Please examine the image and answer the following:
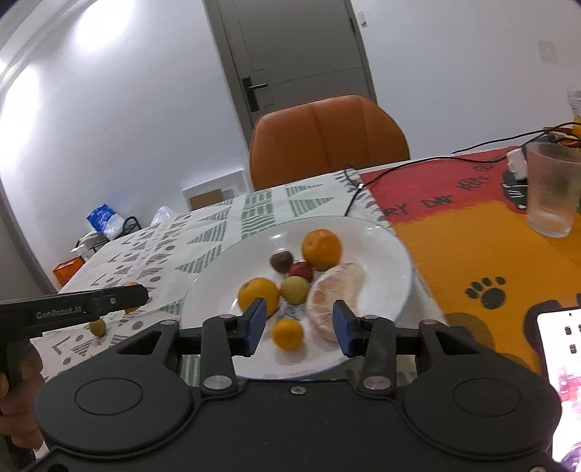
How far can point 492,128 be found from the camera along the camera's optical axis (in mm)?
636

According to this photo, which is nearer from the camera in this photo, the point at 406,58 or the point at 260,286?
the point at 260,286

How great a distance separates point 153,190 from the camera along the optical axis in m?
1.75

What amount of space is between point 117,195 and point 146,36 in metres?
1.21

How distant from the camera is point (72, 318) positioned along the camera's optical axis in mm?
115

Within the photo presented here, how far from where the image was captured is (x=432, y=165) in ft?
1.60

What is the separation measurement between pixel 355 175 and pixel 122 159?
183.6 cm

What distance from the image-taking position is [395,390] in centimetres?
5.4

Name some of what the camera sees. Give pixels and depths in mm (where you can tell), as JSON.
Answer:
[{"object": "phone", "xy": [559, 349]}, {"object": "red fruit", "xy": [300, 271], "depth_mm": 261}, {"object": "small orange fruit", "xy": [288, 333], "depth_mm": 195}, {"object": "brown fruit", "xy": [281, 261], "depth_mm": 286}, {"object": "yellow-green fruit", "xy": [295, 289], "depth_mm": 235}, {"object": "plate", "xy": [381, 240], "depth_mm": 248}]

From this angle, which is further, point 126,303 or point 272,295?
point 272,295

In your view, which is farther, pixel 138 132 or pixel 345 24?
pixel 138 132

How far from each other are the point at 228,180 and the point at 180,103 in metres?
0.63

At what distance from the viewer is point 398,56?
103.4 centimetres

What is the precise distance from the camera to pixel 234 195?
1778mm

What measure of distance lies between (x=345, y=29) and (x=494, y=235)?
169.7 centimetres

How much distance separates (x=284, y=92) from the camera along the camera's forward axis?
1.51 m

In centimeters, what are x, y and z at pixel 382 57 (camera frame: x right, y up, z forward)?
(46.9, 101.9, 121.3)

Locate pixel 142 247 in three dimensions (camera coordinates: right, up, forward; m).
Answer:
(-0.319, -0.016, 0.493)
